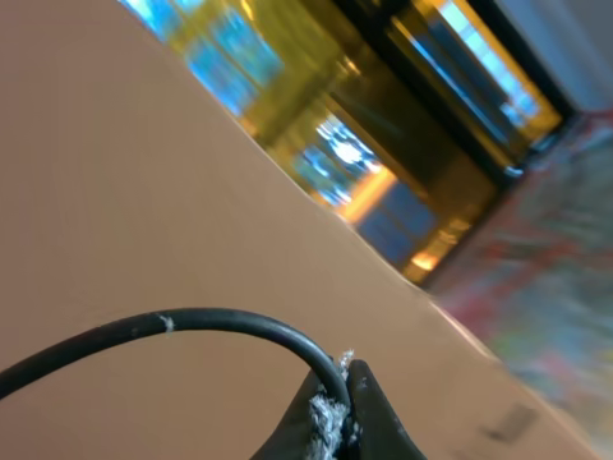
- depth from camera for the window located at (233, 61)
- 200.1 cm.
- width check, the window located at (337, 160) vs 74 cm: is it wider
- No.
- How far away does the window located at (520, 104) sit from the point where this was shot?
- 216.9 cm.
